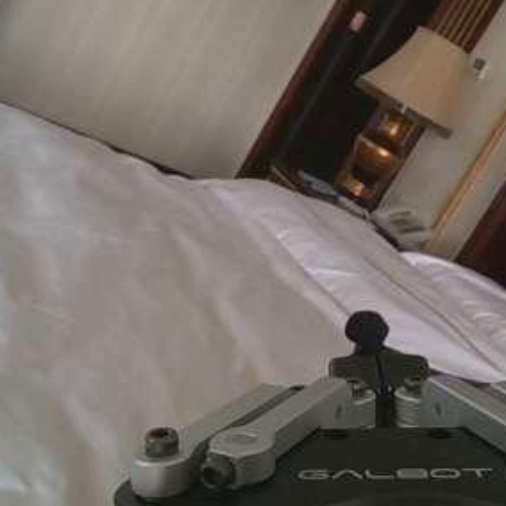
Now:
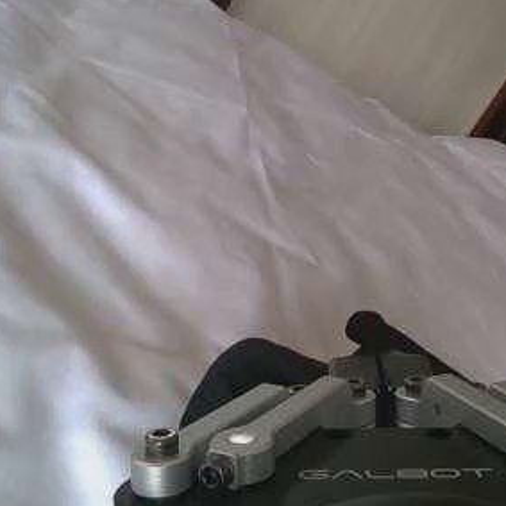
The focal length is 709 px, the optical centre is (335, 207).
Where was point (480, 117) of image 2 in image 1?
[263, 127]
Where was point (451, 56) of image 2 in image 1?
[231, 65]
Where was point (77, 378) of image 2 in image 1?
out of view
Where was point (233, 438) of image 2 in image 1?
moved
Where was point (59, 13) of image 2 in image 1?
out of view
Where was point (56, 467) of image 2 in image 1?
out of view
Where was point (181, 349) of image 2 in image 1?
out of view
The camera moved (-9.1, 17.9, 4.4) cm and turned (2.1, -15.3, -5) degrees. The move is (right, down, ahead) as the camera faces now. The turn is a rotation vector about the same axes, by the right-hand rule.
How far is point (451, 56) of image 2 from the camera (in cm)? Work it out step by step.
In image 1: (231, 65)
Lens distortion: small
Without the rotation = (231, 65) rotated by (-2.1, 15.3, 5) degrees = (433, 92)
Parallax in y = 92 - 56 = 36 px
Pixels from centre = 92 - 207 = -115 px
Depth = (focal length · move down - pixels from centre · move ahead) / parallax = (709 · 17.9 - (-115) · 4.4) / 36 = (12691.1 - (-506)) / 36 = 13197.1 / 36 = 366.6 cm
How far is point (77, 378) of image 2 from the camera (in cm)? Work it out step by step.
In image 1: out of view, so can't triangulate
Depth by eye ≈ 28.9 cm
